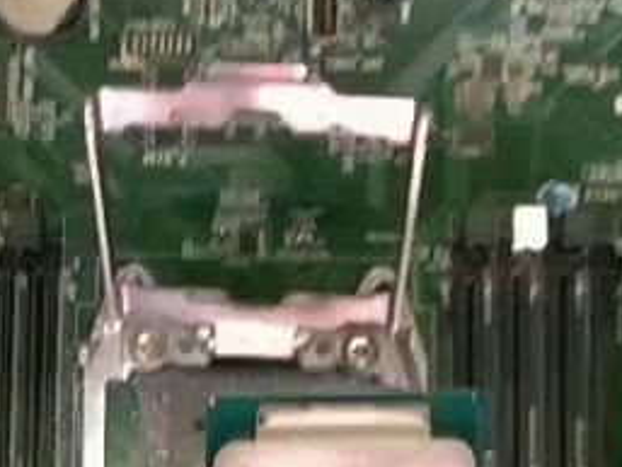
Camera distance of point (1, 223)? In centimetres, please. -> Around 20.3 centimetres.
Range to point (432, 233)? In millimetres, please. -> 217 millimetres or so.
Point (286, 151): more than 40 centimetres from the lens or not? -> no
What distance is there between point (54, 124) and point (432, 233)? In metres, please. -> About 0.088 metres apart.
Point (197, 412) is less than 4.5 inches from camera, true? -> no
